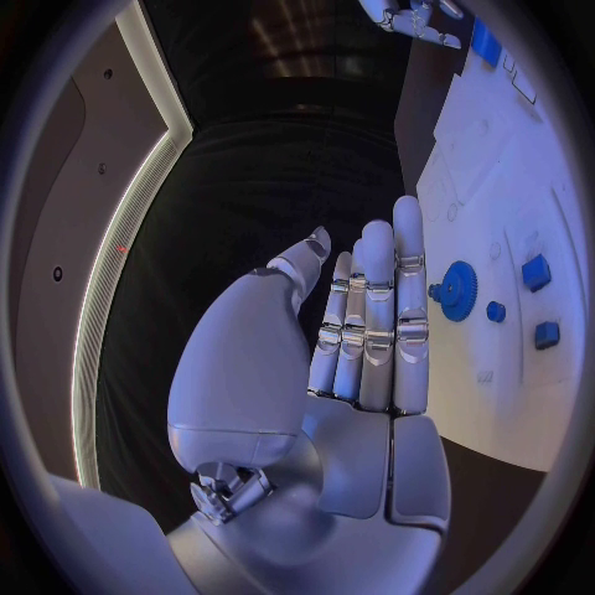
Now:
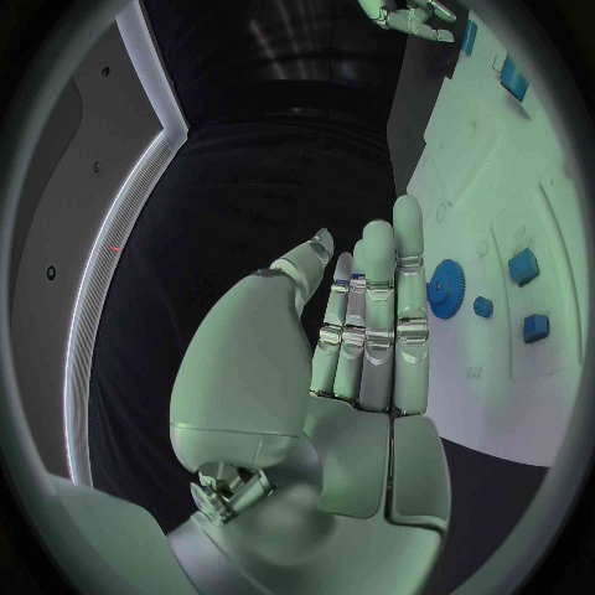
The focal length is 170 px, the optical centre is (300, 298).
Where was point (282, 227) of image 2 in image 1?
[288, 225]
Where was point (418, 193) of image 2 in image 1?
[428, 192]
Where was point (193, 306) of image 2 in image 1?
[200, 305]
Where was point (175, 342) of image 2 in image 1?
[181, 341]
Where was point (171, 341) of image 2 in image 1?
[177, 340]
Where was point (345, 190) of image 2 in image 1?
[351, 187]
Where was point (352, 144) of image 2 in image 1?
[358, 141]
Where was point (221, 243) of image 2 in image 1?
[227, 242]
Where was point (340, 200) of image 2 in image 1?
[346, 197]
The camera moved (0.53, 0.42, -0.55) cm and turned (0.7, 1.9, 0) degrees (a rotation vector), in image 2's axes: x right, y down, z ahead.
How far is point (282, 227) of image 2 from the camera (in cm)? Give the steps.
Match in image 1: (288, 225)
Lens distortion: too large to triangulate
Depth ≈ 76.8 cm
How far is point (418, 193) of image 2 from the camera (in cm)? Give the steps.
Match in image 1: (428, 192)
Lens distortion: too large to triangulate
Depth ≈ 26.0 cm
